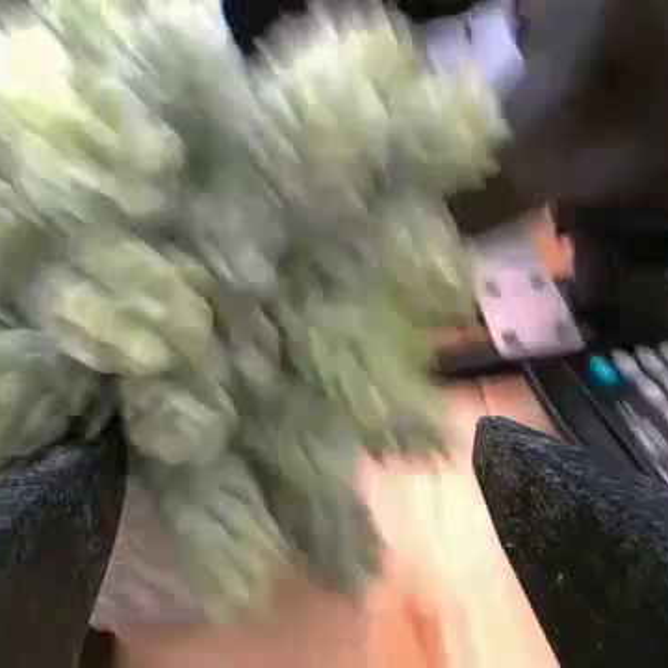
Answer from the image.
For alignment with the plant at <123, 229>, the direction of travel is left.
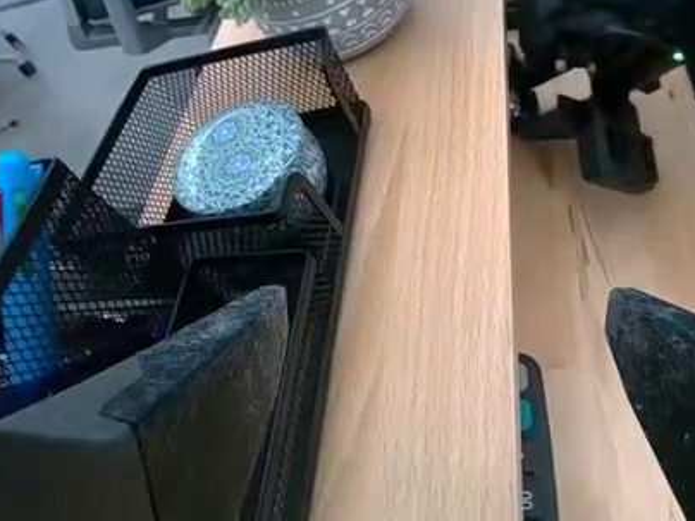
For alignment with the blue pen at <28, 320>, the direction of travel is left.
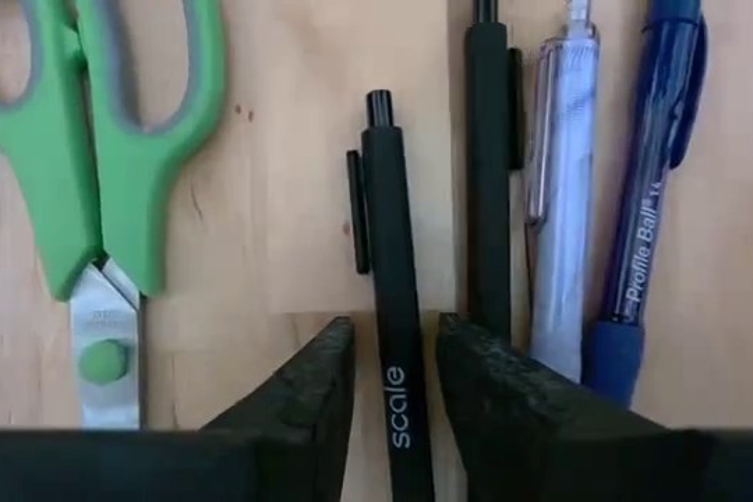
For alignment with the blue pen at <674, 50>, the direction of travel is right.
